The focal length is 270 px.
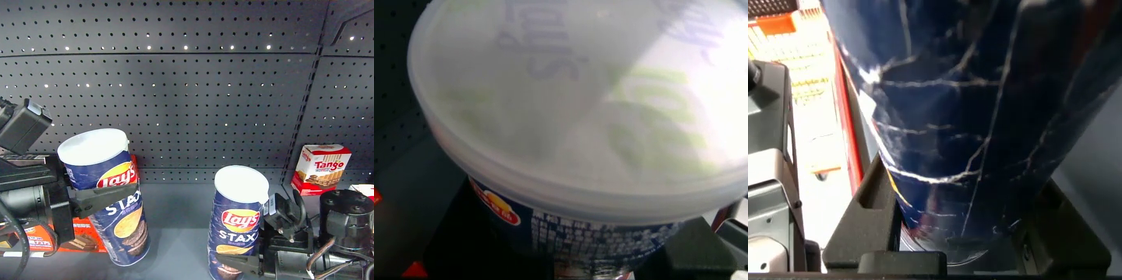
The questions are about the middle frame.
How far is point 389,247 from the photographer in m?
0.268

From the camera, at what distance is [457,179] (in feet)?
1.095

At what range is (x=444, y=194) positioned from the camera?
1.031ft

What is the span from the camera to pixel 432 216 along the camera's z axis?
0.973 ft
